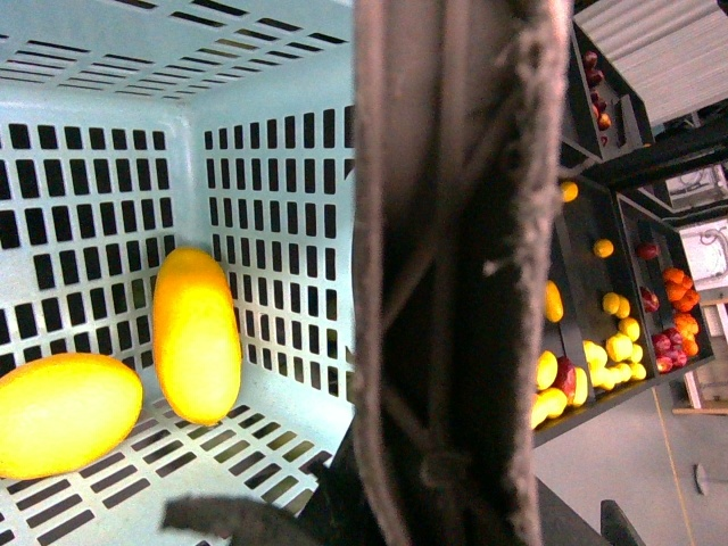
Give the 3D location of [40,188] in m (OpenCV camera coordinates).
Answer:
(-0.184, -0.052, 0.255)

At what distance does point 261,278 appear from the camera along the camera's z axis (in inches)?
12.05

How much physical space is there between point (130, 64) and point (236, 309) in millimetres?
171

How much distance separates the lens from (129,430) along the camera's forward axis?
267 mm

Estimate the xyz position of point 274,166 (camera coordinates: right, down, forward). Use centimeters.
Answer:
(-5.4, -6.8, 27.6)

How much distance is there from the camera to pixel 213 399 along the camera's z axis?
28.2 centimetres

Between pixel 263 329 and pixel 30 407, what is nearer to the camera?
pixel 30 407

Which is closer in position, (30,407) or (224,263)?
(30,407)

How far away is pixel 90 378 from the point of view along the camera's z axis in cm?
24.5

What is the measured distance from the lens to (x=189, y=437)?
28.4 cm

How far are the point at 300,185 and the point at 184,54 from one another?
0.297ft

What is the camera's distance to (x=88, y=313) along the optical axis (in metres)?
0.28

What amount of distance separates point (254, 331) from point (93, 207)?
0.423 ft

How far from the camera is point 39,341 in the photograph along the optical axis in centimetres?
26.7

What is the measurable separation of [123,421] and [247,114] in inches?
7.66

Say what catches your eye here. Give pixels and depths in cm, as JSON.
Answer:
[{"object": "mango", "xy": [196, 334], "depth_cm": 27.5}, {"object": "lemon", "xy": [63, 413], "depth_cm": 23.4}]

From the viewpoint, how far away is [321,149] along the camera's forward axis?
0.25m
